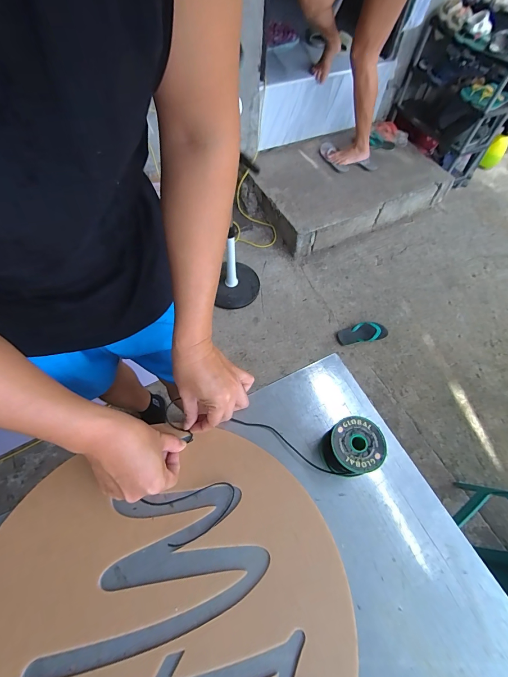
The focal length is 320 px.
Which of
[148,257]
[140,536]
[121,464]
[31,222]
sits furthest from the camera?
[148,257]

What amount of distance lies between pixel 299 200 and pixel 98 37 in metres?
1.526

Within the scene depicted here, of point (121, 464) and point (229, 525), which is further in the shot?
point (229, 525)

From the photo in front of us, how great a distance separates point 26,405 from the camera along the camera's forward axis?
0.988 feet

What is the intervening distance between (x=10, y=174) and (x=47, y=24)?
9.4 cm

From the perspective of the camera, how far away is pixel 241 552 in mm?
398

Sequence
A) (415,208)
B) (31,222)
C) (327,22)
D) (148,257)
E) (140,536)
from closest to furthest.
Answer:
(31,222) < (140,536) < (148,257) < (327,22) < (415,208)

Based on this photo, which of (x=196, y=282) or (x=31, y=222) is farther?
(x=196, y=282)

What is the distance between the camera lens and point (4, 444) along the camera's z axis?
1108mm

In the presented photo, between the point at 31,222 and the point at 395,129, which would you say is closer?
the point at 31,222

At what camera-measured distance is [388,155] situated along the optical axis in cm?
171.6

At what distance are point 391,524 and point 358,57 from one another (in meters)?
1.725

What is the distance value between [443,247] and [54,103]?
1.915 metres

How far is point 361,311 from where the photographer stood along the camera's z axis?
1.492 meters

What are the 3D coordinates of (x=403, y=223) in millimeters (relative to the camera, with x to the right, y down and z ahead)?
(822, -633, 1737)

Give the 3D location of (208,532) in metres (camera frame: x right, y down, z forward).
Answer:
(-0.058, 0.248, 0.403)

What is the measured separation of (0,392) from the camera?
28.8 cm

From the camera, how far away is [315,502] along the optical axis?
42.8 cm

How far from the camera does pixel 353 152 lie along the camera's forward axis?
167.3 cm

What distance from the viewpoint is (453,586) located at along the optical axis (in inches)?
15.43

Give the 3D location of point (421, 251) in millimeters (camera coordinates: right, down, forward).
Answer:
(882, -456, 1657)

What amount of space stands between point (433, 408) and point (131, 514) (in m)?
1.251
